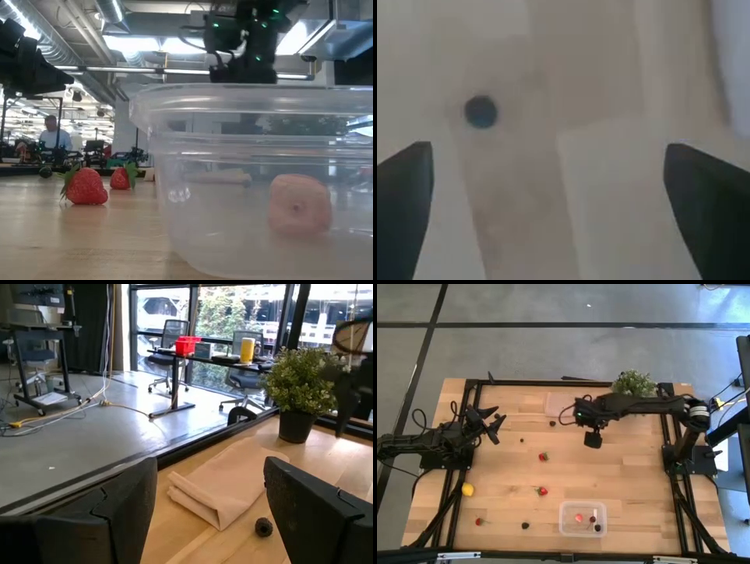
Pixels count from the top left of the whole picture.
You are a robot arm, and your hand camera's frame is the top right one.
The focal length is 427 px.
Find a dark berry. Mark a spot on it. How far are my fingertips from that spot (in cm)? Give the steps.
Where the fingertips would meet: pixel (543, 175), depth ≈ 10.9 cm
Dark berry: pixel (482, 111), depth ≈ 20.1 cm
Forward = object depth - fingertip depth = 20.1 - 10.9 = 9.2 cm
Right of the fingertips ≈ -2.0 cm
Down from the fingertips ≈ -1.4 cm
Straight-line distance = √(forward² + right² + down²) = √(9.2² + (-2.0)² + (-1.4)²) = 9.5 cm
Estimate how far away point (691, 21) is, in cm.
20.3
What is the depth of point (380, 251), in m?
0.082
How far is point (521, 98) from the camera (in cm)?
20.2
